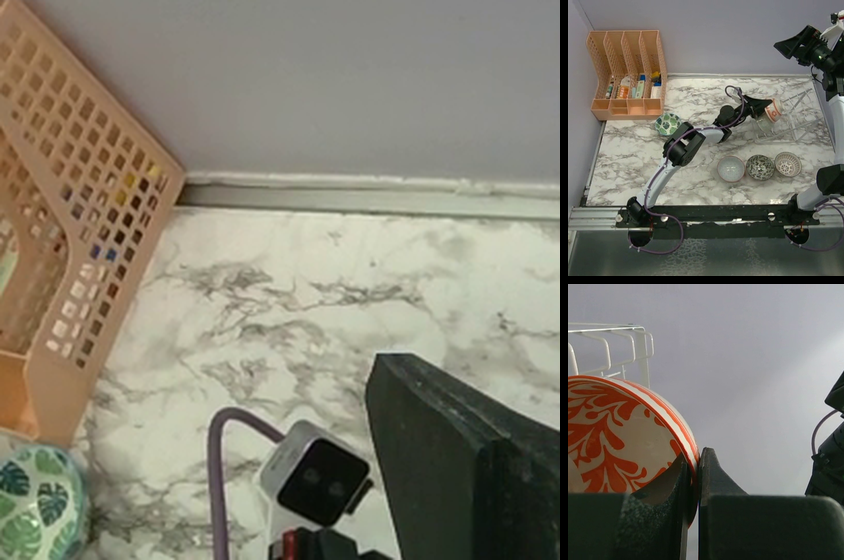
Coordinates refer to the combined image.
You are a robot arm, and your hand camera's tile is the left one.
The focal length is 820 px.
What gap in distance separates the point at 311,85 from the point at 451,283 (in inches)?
7.48

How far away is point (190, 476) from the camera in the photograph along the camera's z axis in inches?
26.60

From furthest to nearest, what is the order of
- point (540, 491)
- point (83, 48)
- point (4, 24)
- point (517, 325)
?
point (83, 48), point (4, 24), point (517, 325), point (540, 491)

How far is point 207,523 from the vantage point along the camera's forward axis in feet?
2.122

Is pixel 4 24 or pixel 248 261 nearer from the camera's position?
pixel 4 24

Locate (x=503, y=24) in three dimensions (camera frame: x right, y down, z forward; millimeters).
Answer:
(138, -160, 527)

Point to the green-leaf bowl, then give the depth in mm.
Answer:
(30, 517), 714 mm

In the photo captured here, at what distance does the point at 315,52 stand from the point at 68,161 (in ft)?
0.837

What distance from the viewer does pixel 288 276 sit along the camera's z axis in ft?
2.397

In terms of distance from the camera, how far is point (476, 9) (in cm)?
52.2

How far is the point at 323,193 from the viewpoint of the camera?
0.761 meters

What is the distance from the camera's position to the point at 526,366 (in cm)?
59.1

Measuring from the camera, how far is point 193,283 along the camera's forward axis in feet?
2.563

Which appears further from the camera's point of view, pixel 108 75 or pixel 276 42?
pixel 108 75

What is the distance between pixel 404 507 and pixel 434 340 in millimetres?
508

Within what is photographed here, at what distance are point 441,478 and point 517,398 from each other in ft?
1.600

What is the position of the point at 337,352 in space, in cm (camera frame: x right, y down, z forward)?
(4.5, 5.8, 66.9)

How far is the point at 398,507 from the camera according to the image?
0.452 ft
